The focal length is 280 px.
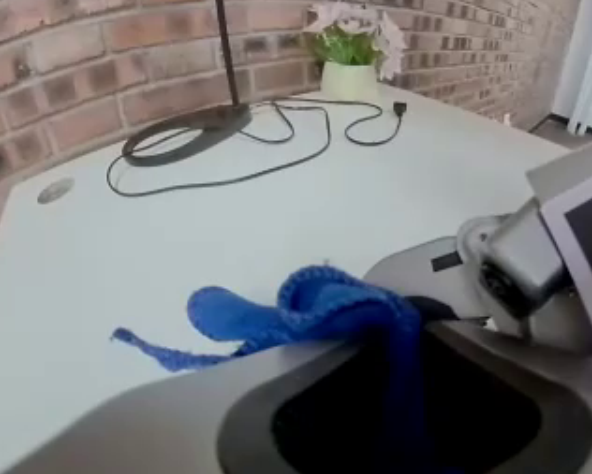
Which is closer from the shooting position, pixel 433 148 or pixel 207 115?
pixel 433 148

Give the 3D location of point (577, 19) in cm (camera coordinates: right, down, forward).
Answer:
(257.2, -209.9, 126.4)

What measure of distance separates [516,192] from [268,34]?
1.684ft

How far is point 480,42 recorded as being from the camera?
0.80 metres

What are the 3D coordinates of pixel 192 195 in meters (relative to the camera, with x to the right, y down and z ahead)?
(-0.117, -0.043, 0.325)

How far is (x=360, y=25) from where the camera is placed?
1.448 ft

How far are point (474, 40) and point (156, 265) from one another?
48.01 inches

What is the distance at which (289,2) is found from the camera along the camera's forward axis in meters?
0.45

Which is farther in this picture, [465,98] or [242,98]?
[465,98]

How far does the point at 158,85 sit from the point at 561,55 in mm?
3188

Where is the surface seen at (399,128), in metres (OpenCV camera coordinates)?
(0.165, -0.180, 0.418)

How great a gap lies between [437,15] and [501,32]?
58.1 centimetres

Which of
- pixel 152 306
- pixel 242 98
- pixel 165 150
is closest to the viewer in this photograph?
pixel 152 306

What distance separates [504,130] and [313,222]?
1.393 ft

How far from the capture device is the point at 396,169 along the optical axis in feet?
1.07

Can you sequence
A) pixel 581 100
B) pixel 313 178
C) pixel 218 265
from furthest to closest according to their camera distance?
pixel 581 100 > pixel 313 178 > pixel 218 265

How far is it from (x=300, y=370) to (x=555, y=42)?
284.5 cm

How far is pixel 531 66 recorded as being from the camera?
1184mm

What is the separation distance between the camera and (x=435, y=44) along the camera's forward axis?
27.01 inches

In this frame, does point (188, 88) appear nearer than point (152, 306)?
No

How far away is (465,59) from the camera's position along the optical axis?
807mm

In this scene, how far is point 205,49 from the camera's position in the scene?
0.44m

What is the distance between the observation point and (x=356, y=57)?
0.47 metres
